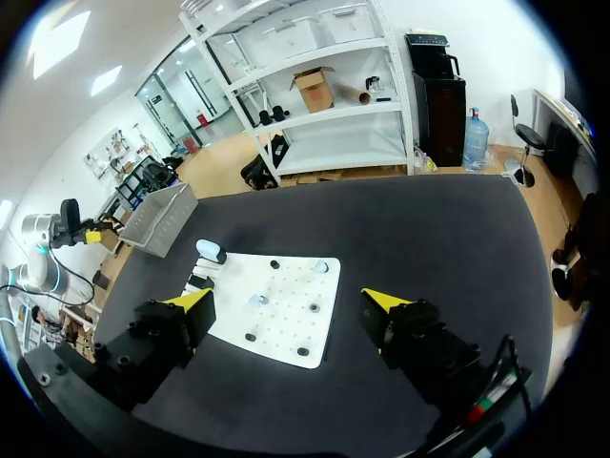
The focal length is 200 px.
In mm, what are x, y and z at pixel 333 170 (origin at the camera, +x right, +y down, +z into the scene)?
(333, -437, 1630)

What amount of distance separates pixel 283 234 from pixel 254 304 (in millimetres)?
138

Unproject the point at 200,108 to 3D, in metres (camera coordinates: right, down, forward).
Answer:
(-1.855, -2.291, 3.265)

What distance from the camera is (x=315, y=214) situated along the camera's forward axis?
0.369m

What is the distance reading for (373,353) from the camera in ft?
0.615

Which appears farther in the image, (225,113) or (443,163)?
(225,113)

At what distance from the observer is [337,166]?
4.882ft

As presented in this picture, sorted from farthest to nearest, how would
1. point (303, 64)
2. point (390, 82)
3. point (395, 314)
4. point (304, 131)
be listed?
point (304, 131), point (303, 64), point (390, 82), point (395, 314)

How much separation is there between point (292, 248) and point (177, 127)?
4605 mm

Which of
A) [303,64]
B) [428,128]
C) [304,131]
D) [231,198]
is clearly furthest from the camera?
[304,131]

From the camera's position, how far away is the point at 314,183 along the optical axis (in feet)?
1.409

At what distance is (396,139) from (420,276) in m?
1.552

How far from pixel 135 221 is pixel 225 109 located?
355.5 centimetres

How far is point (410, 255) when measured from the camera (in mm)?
249

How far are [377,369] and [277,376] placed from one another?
0.126 meters

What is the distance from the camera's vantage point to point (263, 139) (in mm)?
2721

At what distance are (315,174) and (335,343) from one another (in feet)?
5.143

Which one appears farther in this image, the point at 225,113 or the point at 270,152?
the point at 225,113

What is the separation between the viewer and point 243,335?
0.257 meters

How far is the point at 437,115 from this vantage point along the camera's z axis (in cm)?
94.9

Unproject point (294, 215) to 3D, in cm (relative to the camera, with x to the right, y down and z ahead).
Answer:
(0.1, -1.4, 38.9)

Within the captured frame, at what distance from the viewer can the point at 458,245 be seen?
220 mm

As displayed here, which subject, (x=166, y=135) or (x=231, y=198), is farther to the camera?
(x=166, y=135)
